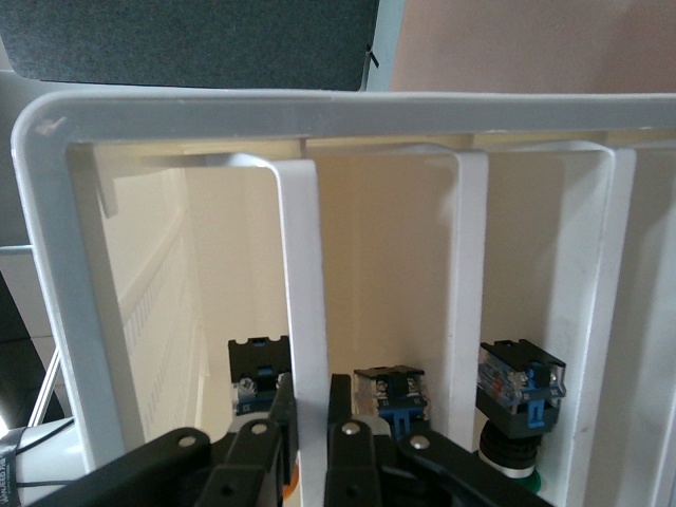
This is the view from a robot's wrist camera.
Can you tell how far the point at (97, 327) is from the camera? In centimeters, please. Tell me briefly.
Somewhere near 11.8 centimetres.
Judging from the image, how far is the point at (596, 472) from the point at (337, 425)? In centimeters, please. Tell me briefly.
That's roughly 22.8 centimetres.
Does the point at (141, 298) or the point at (509, 484) sit farther from the camera? Tell me briefly.
I'd go with the point at (141, 298).
Checking: how far is the point at (435, 407) from my camera right now? In centimeters, please. Tell me briefly.
Close to 18.8 centimetres.
Quick one: depth of the point at (596, 472)? In centimeters, please. Tell me briefly.
Close to 25.7 centimetres.
What's the depth to the point at (314, 100)? In centimeters, please. Tell me briefly.
Maybe 11.6 centimetres.
how far away is the point at (509, 484) from the point at (435, 407)
In centimeters, please. Tell me briefly.
9.6 centimetres
